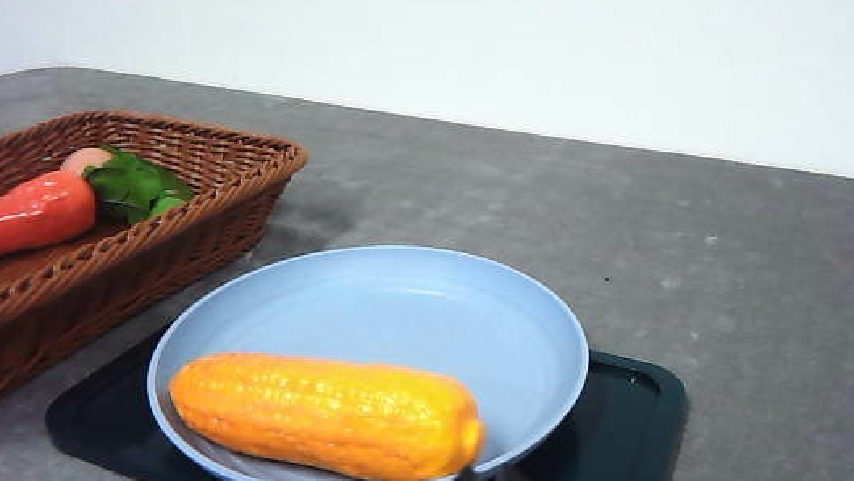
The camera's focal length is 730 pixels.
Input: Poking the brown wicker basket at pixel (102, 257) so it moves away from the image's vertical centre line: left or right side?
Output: right
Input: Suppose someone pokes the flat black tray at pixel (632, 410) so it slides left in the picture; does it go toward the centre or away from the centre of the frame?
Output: toward the centre
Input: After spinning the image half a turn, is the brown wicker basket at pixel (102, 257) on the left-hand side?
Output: no
